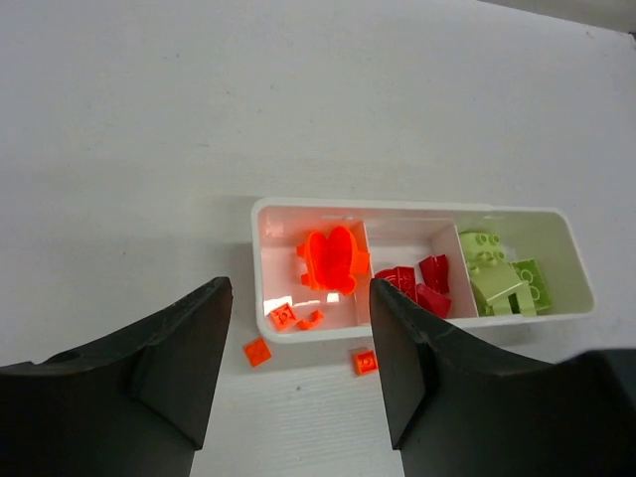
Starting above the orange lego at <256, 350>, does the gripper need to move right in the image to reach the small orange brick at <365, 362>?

yes

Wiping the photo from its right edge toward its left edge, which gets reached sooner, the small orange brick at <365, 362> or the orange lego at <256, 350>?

the small orange brick

